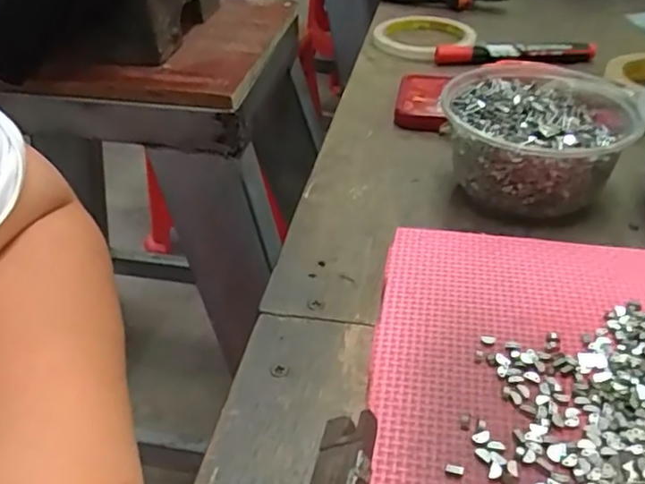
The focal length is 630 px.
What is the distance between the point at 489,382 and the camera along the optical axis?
0.26 meters

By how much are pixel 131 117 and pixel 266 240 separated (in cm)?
18.9

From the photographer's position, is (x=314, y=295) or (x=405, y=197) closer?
(x=314, y=295)

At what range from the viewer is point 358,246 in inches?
14.04

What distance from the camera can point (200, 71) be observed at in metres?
0.65

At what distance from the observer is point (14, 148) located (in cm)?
28.5

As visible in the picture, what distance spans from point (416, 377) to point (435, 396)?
0.47 inches

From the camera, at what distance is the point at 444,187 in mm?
404

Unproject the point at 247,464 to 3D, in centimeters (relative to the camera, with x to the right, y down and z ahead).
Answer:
(-2.9, 8.8, 25.1)

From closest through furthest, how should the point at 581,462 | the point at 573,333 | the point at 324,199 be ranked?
the point at 581,462
the point at 573,333
the point at 324,199

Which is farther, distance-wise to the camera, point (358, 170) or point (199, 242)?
point (199, 242)

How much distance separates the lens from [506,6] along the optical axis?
70.4 cm

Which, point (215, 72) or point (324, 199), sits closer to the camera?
point (324, 199)

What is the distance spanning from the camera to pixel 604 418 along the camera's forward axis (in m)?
0.24

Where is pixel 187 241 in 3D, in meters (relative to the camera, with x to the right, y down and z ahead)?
(-0.152, -0.001, 0.723)

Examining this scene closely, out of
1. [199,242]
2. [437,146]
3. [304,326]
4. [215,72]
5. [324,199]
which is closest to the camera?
[304,326]

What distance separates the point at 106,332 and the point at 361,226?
162mm

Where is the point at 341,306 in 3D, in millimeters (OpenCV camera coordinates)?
(10, 33, 320)

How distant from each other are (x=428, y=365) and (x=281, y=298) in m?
0.09

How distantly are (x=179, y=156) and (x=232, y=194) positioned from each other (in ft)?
0.22

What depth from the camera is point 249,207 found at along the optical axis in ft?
2.26

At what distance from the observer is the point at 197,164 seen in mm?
661
